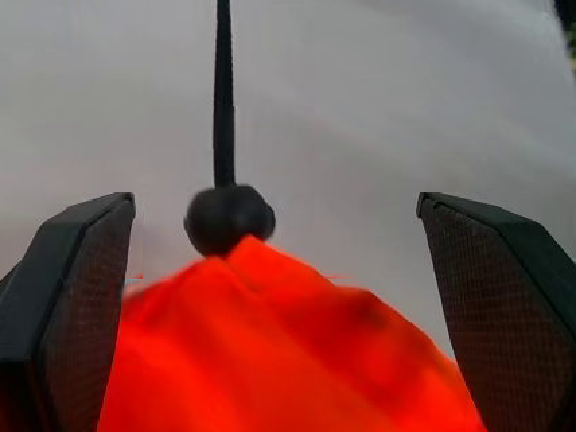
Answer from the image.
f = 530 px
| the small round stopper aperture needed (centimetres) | 2 |
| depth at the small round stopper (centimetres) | 11 |
